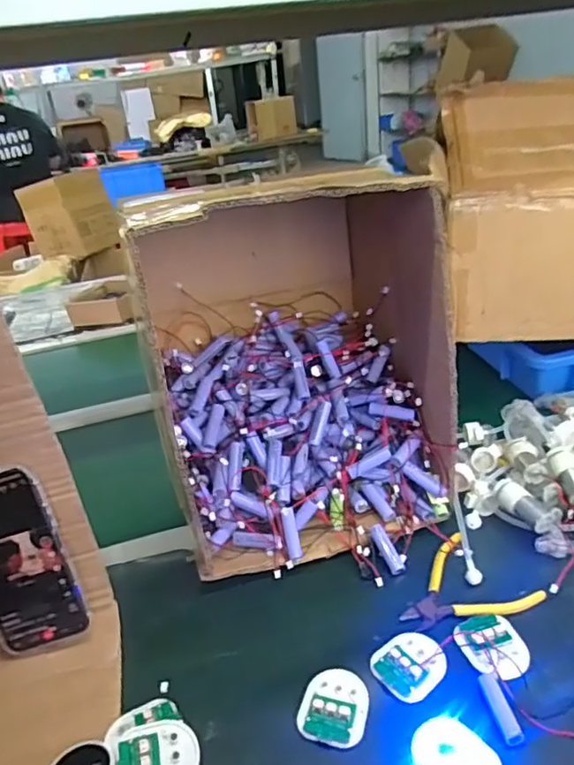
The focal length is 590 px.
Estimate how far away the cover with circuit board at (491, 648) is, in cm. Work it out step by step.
Opposite edges: (470, 617), (516, 679)
Real span across the line of sight: about 6.4 cm
Apparent span = sqrt((516 - 470)^2 + (679 - 617)^2) = 77 px
Depth = focal length * real span / apparent span = 590 * 6.4 / 77 = 49.0 cm
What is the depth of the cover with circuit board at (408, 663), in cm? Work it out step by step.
Opposite edges: (385, 689), (436, 641)
Real span across the line of sight: about 5.7 cm
Apparent span = sqrt((436 - 385)^2 + (689 - 641)^2) = 70 px
Depth = focal length * real span / apparent span = 590 * 5.7 / 70 = 48.0 cm
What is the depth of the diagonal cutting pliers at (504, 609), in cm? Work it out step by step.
Opposite edges: (444, 541), (540, 604)
Real span across the line of sight: about 10.4 cm
Apparent span = sqrt((540 - 444)^2 + (604 - 541)^2) = 115 px
Depth = focal length * real span / apparent span = 590 * 10.4 / 115 = 53.4 cm
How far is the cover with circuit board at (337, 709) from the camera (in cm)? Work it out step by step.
Opposite edges: (335, 668), (335, 749)
Real span across the line of sight: about 6.3 cm
Apparent span = 749 - 668 = 81 px
Depth = focal length * real span / apparent span = 590 * 6.3 / 81 = 45.9 cm
